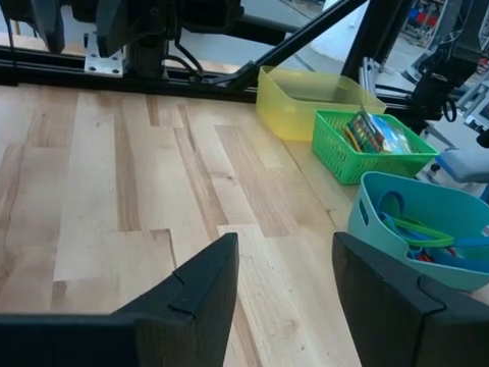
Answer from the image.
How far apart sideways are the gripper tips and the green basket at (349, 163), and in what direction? 0.100 metres right
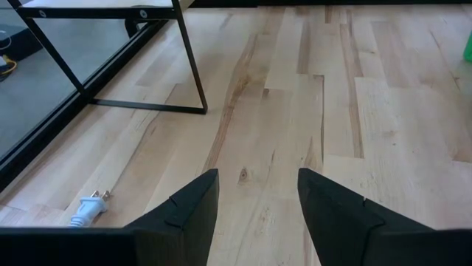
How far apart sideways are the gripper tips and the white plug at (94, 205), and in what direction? 0.153 metres left
